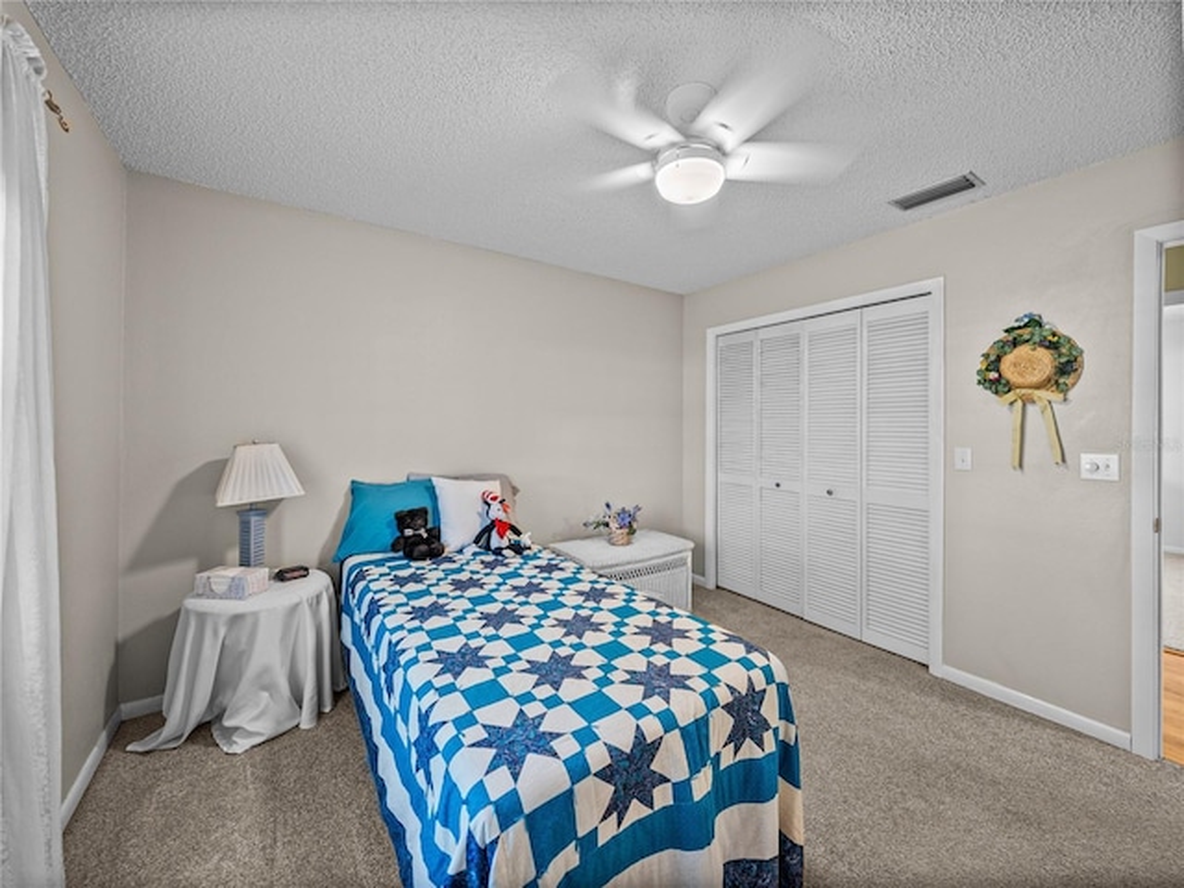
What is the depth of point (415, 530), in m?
2.59
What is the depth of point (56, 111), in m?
1.44
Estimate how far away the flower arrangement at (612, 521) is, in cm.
350.2
